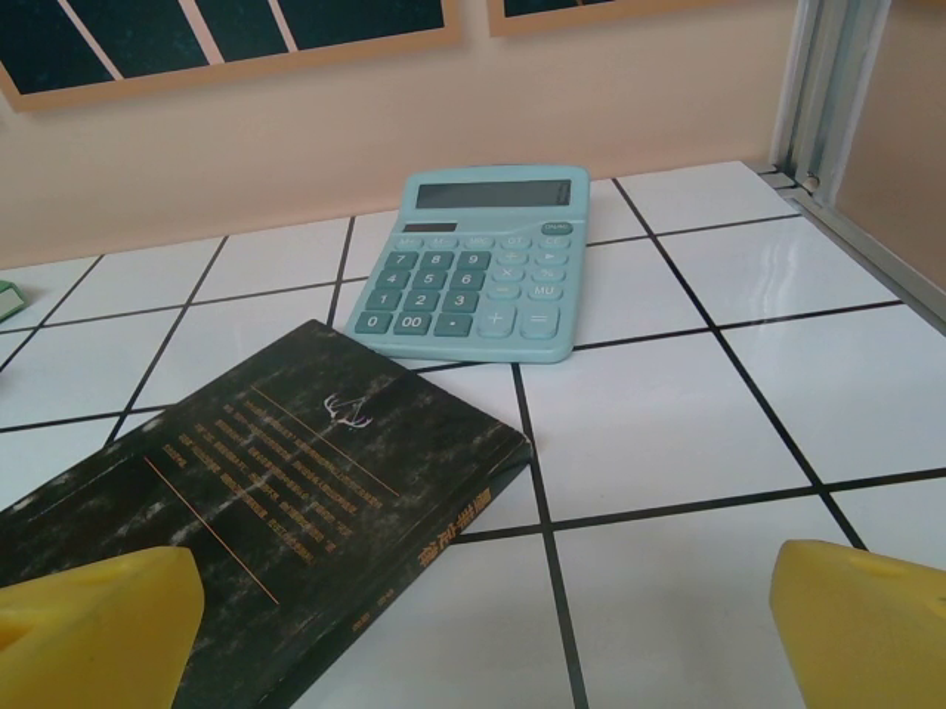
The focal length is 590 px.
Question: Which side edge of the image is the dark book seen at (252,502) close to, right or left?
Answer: Left

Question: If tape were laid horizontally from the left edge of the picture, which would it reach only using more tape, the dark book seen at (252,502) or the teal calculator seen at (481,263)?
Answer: The teal calculator

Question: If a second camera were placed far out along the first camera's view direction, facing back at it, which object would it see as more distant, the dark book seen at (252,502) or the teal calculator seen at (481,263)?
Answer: The dark book

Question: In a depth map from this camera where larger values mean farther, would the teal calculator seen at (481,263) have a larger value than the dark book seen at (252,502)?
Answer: Yes

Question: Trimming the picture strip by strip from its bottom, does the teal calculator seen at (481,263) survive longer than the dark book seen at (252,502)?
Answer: Yes

